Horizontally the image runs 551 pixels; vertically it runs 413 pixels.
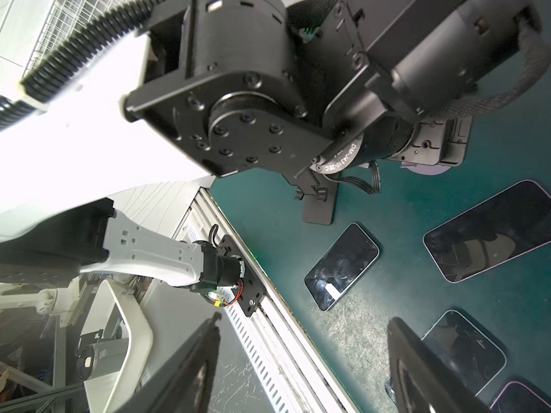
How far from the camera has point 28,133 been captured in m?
0.134

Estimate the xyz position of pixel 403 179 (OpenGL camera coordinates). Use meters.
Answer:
(0.215, 0.043, -0.365)

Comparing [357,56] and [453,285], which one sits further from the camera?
[453,285]

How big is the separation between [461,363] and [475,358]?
0.055ft

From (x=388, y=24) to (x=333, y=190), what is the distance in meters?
0.363

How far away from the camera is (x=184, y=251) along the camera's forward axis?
1.314ft

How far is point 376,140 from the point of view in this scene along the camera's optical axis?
0.146 metres

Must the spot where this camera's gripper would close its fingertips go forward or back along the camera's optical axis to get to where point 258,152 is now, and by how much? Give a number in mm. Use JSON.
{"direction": "forward", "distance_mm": 21}

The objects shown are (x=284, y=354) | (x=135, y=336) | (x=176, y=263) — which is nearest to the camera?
(x=176, y=263)

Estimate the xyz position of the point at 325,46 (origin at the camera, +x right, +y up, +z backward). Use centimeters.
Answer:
(2.8, 8.1, -12.1)

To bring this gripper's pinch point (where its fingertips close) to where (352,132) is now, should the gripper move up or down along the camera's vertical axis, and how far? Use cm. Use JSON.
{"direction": "up", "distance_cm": 8.6}

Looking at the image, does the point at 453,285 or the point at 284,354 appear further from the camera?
the point at 284,354

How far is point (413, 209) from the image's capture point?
34.5 cm

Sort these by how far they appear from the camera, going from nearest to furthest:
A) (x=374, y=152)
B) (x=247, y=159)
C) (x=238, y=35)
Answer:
1. (x=238, y=35)
2. (x=247, y=159)
3. (x=374, y=152)

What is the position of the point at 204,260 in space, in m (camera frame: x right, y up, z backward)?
(-0.127, -0.093, -0.452)

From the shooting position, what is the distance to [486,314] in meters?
0.264

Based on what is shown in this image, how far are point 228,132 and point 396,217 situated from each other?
34.0cm

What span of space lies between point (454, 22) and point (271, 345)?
1.663 ft

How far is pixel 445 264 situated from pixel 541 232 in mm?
107

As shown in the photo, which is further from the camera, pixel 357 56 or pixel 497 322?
pixel 497 322

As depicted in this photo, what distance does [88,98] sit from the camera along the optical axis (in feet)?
0.398

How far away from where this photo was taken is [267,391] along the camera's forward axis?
0.448 metres

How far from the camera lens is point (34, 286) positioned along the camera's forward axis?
22.3 cm

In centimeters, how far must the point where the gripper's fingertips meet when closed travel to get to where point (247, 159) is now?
7.9

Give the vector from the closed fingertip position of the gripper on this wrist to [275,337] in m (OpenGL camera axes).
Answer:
(-0.006, -0.192, -0.368)

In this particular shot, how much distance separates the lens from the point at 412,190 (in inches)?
13.89

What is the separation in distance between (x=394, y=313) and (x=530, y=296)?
0.520 ft
